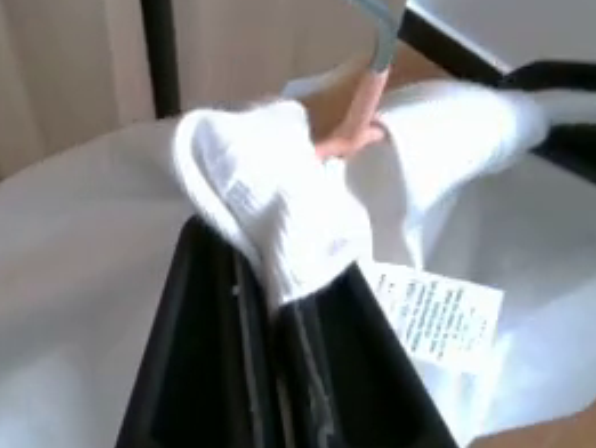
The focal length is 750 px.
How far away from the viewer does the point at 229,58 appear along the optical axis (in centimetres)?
121.5

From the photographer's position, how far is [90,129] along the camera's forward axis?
3.474 ft

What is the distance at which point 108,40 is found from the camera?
961 mm

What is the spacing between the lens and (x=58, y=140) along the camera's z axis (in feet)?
3.35

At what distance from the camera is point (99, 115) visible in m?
1.05

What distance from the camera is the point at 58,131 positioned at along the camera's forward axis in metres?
1.01

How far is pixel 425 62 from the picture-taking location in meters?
1.65

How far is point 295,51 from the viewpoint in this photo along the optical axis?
136.1cm

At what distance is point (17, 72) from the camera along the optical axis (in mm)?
871
